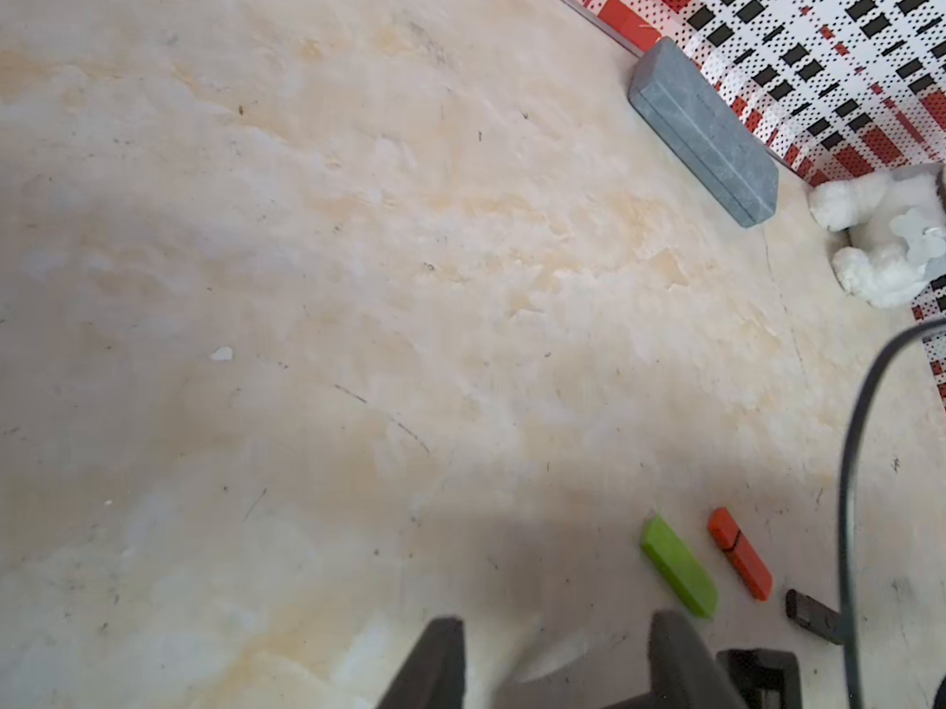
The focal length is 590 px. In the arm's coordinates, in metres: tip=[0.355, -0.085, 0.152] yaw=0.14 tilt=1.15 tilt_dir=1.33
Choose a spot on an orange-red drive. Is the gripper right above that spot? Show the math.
Orange-red drive: pixel (721, 526)
Going straight down, the gripper lands at: (273, 667)
Offset right in the picture ≈ 0.241 m
Offset up in the picture ≈ 0.073 m
Picture right, in the arm's axes = (cos(yaw), sin(yaw)) = (cos(0.14), sin(0.14)) = (0.990, 0.140)
Picture up, in the arm's axes = (-sin(yaw), cos(yaw)) = (-0.140, 0.990)
Move = offset right × picture right + offset up × picture up = 0.241 × (0.990, 0.140) + 0.073 × (-0.140, 0.990) = (0.228, 0.106) m
New position = tip + move = (0.355, -0.085) + (0.228, 0.106) = (0.583, 0.021) m
Length of the move = √(0.228² + 0.106²) = 0.251 m
Lined up (within 0.02 m)? 0.251 ≥ 0.02, so no
